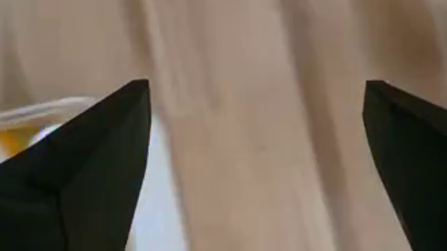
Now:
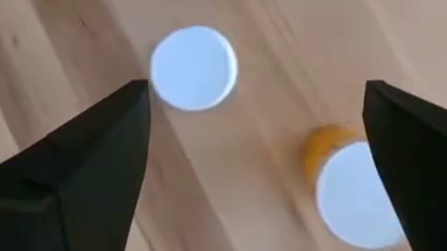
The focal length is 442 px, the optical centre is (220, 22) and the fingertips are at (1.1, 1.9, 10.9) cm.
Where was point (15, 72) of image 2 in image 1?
[306, 1]
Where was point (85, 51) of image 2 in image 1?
out of view
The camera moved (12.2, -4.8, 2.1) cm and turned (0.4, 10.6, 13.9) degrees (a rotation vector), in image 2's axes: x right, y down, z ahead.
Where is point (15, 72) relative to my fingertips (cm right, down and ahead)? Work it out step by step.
Same point in image 1: (306, 1)
Lens distortion: small
Without the rotation = (306, 1) rotated by (-0.4, -10.6, -13.9) degrees = (217, -6)
Shift in x = 217 - 15 = 202 px
Pixels from centre = 217 - 220 = -3 px
Depth = (focal length · move right - pixels from centre · move ahead) / shift = (442 · 12.2 - (-3) · 2.1) / 202 = (5392.4 - (-6.3)) / 202 = 5398.7 / 202 = 26.7 cm
Right of the camera = (x - centre x) · depth / focal length = (15 - 220) · 26.7 / 442 = -12.4 cm
Down from the camera = (y - centre y) · depth / focal length = (72 - 22) · 26.7 / 442 = 3.0 cm
From the fingertips = (right, down, depth) - fingertips = (-12.4, 3.0, 26.7) - (1.1, 1.9, 10.9) = (-13.5, 1.1, 15.8) cm
Would closing now pinch that exact spot? no
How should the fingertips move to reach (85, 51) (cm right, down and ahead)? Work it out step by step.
Same point in image 1: out of view, so can't triangulate
Depth ≈ 26.4 cm
Right of the camera = (x - centre x) · depth / focal length = (85 - 220) · 26.4 / 442 = -8.1 cm
Down from the camera = (y - centre y) · depth / focal length = (51 - 22) · 26.4 / 442 = 1.7 cm
From the fingertips = (right, down, depth) - fingertips = (-8.1, 1.7, 26.4) - (1.1, 1.9, 10.9) = (-9.2, -0.2, 15.5) cm
Would closing now pinch that exact spot? no
